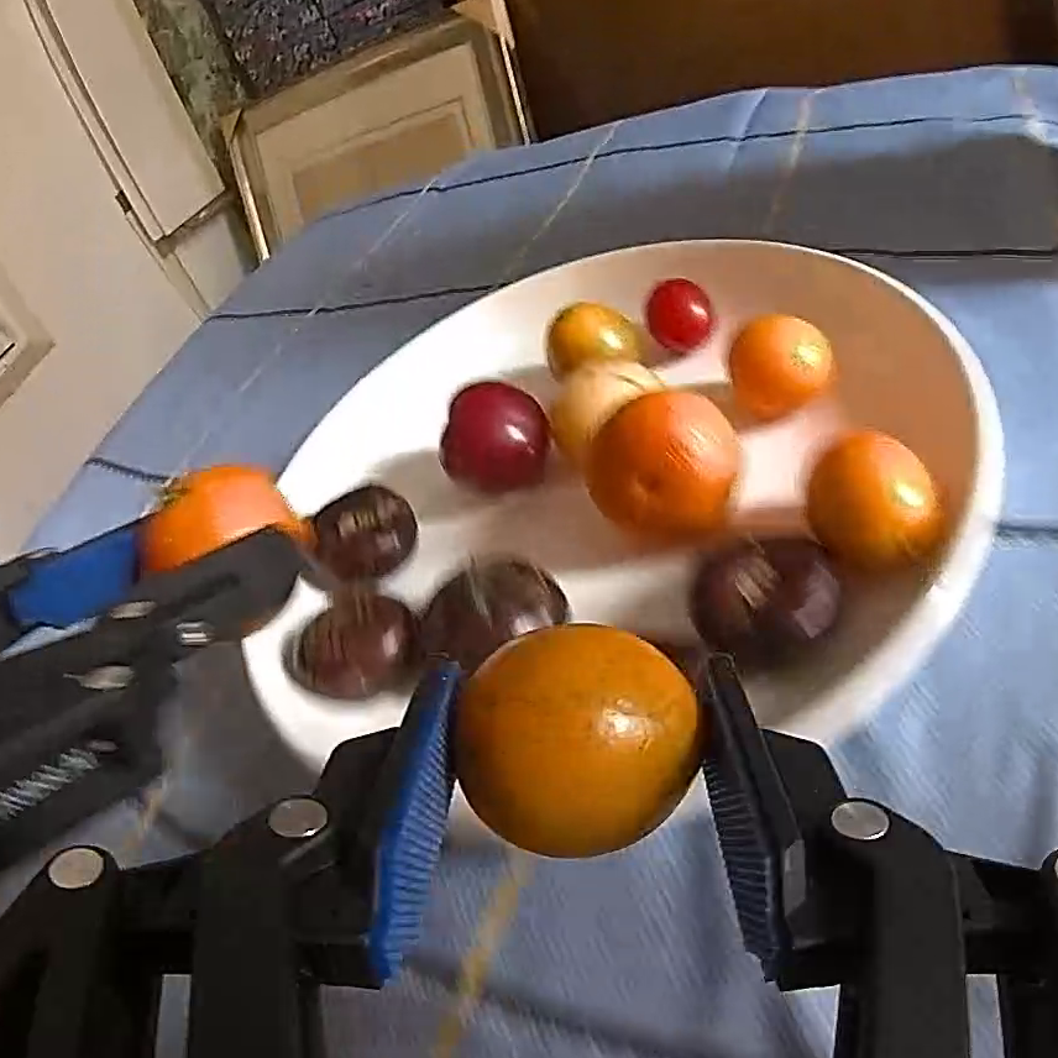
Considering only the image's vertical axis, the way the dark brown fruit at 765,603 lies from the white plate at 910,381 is down.
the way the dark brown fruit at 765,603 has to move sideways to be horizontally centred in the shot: left.
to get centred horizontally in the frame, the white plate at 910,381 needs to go left.
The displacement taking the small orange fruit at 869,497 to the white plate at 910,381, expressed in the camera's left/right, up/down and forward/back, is 3.4 cm to the right, 3.7 cm up and 4.6 cm forward.
